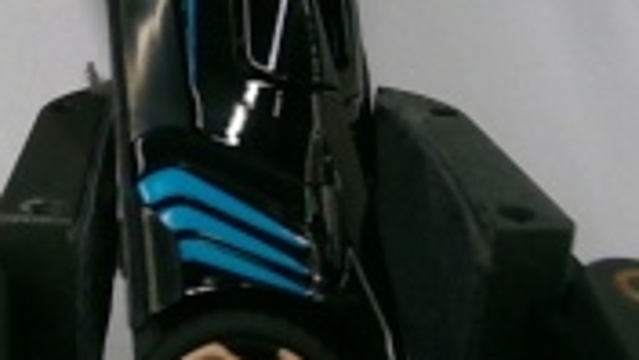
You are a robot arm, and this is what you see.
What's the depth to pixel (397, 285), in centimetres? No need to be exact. Roughly 9 centimetres
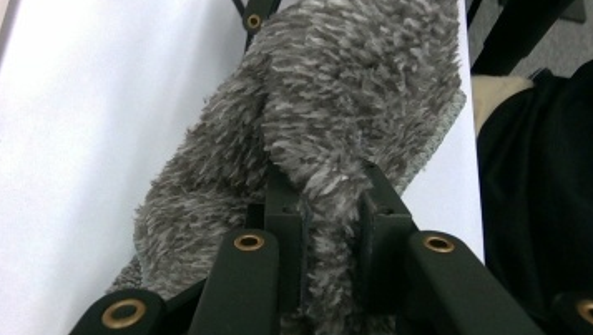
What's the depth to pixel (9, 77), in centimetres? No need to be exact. Roughly 19 centimetres
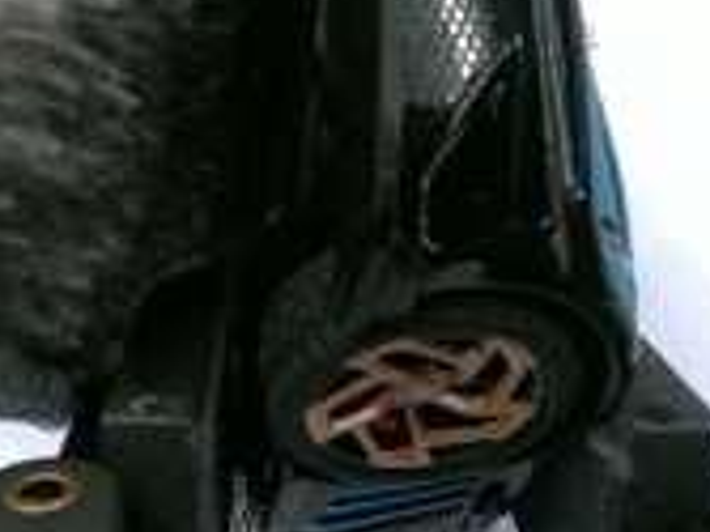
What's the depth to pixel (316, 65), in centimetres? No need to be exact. Roughly 7 centimetres
